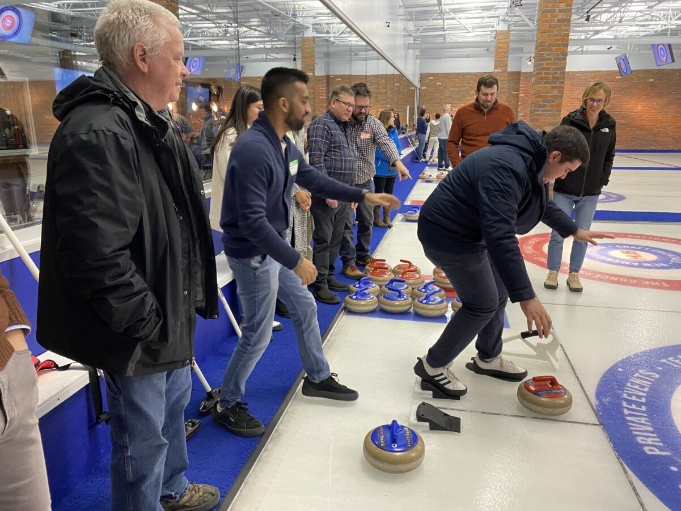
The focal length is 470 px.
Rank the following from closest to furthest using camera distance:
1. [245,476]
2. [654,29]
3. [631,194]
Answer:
[245,476] < [631,194] < [654,29]

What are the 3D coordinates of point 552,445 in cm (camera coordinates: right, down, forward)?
(103, 92, 228)

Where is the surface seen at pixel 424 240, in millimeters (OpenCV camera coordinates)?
(449, -82, 2506)

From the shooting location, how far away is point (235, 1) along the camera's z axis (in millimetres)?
5477

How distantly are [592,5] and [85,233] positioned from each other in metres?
18.0

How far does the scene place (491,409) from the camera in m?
2.57

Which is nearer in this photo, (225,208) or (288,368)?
(225,208)

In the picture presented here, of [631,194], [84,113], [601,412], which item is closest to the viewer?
[84,113]

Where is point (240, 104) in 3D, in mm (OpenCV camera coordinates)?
(-659, -990, 3076)

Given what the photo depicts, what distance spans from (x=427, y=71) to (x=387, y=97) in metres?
12.6

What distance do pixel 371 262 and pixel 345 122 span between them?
1.41m

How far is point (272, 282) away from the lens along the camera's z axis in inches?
85.5

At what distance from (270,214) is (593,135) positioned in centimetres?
341

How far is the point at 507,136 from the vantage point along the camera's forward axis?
2262 mm

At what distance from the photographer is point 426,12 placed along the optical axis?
1761 centimetres

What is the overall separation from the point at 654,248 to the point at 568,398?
14.6 feet

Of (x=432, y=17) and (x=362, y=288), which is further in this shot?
(x=432, y=17)

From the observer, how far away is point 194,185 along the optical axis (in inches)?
55.1

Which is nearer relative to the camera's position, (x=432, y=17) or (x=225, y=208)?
(x=225, y=208)

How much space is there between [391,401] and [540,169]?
1449 mm

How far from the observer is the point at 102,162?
1080 millimetres

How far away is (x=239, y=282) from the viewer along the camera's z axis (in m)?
2.19

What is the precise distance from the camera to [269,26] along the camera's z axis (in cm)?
707
